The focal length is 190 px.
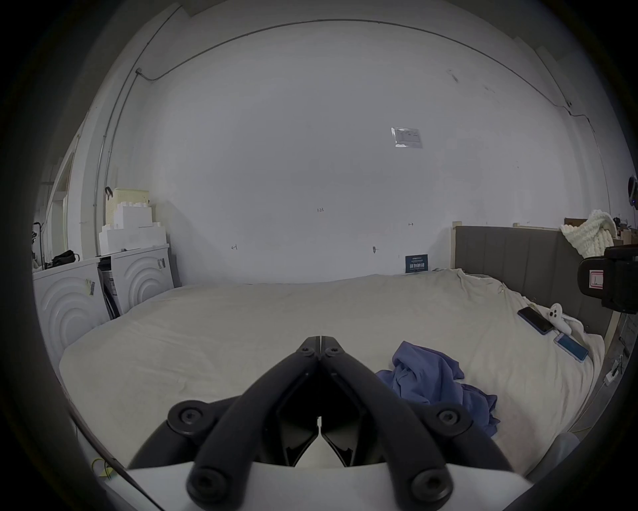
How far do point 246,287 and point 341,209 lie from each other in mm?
790

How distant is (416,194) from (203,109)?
193.1cm

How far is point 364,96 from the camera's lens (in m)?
1.052

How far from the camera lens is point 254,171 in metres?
1.197

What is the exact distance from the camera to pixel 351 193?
118.1 cm

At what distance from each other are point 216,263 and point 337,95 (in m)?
1.575

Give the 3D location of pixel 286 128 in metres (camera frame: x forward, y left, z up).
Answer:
(1.135, 0.234, 0.912)

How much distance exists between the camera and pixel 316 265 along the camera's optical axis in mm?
1260

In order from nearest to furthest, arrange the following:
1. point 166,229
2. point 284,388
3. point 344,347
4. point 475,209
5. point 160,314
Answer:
point 284,388 → point 344,347 → point 160,314 → point 475,209 → point 166,229

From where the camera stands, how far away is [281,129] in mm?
1137

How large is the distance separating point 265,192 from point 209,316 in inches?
34.38

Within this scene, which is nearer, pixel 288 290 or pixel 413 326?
pixel 413 326

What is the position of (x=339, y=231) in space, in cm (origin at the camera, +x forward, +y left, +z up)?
(122.1, -12.9, 16.3)

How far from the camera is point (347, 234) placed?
122.0 cm

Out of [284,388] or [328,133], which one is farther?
[328,133]

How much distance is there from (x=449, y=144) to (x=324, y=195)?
108.2 cm

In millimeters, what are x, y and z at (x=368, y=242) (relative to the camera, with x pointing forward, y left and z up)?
(1218, -319, 92)

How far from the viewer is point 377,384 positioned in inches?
2.42

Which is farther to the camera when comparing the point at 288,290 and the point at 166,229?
the point at 166,229

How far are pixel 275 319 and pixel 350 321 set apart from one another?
11.16 inches

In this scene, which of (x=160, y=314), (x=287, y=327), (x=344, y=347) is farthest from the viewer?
(x=160, y=314)

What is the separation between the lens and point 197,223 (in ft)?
4.206

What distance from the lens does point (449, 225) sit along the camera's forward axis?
115.4cm
